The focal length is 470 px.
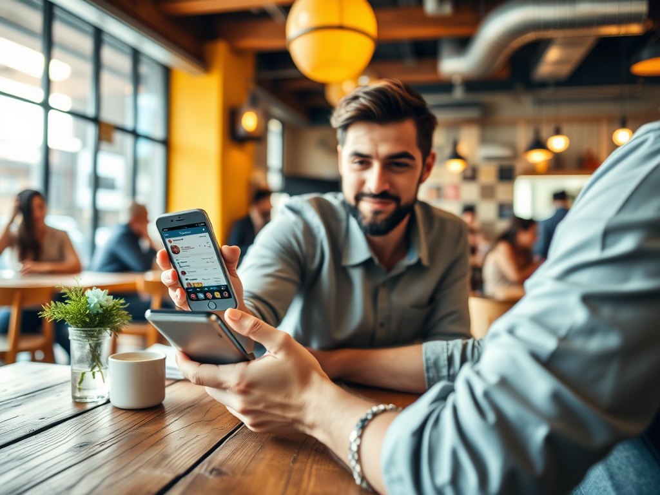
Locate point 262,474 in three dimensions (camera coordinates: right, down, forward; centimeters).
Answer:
(-10, 32, 67)

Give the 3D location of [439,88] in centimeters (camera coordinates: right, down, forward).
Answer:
(191, -278, 817)

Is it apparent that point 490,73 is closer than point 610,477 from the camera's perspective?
No

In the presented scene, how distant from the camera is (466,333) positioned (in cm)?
145

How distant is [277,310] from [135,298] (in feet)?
9.65

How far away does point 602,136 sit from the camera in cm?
802

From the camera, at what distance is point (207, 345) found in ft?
2.53

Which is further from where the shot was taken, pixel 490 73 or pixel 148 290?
pixel 490 73

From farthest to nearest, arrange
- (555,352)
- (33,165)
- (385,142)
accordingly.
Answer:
(33,165) → (385,142) → (555,352)

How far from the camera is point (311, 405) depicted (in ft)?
2.40

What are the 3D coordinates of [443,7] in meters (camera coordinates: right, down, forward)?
(1.11, -2.35, 4.57)

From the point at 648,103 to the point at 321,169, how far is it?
18.7 feet

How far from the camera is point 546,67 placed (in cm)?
576

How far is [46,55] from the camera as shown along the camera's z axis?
4082mm

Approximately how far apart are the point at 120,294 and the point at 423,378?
323 cm

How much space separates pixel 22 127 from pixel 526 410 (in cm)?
455

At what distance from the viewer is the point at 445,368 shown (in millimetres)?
1106

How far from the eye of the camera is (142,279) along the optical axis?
11.0ft

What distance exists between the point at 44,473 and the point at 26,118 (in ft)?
13.7

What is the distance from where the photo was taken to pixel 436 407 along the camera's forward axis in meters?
0.60

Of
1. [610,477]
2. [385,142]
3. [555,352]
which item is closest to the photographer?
[555,352]

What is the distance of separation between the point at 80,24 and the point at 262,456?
202 inches

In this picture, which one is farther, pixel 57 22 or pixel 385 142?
pixel 57 22
